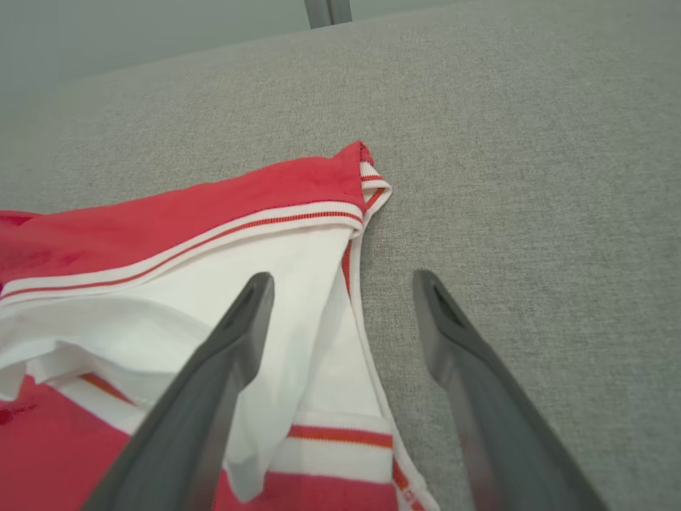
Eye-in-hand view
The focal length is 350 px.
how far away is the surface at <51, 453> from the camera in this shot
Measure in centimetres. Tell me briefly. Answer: The range from the camera to the surface at <51, 453> is 13.0 centimetres.
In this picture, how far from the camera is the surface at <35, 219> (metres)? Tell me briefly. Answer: In camera coordinates, the surface at <35, 219> has a depth of 0.196 metres.
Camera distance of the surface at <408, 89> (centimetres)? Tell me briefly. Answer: The depth of the surface at <408, 89> is 23.1 centimetres.
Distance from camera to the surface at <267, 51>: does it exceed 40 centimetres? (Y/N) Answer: N.
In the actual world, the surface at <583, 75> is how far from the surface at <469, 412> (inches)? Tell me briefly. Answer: The estimated distance from the surface at <469, 412> to the surface at <583, 75> is 9.2 inches.
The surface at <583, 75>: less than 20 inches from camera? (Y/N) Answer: Y.
